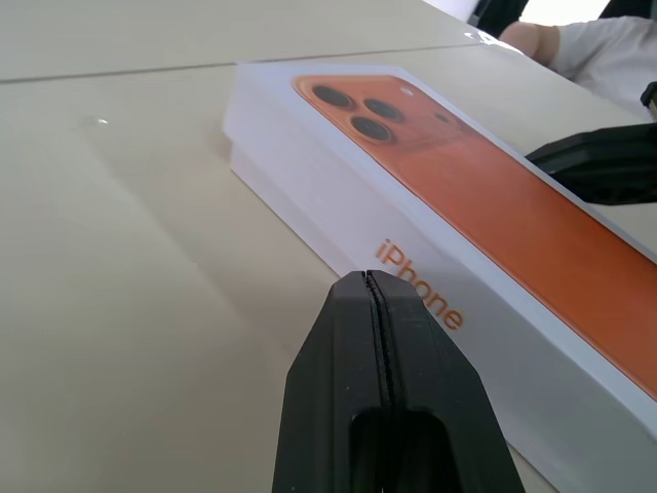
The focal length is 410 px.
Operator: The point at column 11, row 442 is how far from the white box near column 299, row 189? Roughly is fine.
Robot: 9 cm
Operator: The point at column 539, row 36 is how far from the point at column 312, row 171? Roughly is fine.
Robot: 101 cm
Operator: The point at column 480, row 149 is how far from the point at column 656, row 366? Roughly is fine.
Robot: 9 cm
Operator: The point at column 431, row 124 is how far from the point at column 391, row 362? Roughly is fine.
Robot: 12 cm
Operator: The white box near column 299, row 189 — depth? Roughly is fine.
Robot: 13 cm
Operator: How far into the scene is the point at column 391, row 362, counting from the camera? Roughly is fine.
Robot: 6 cm
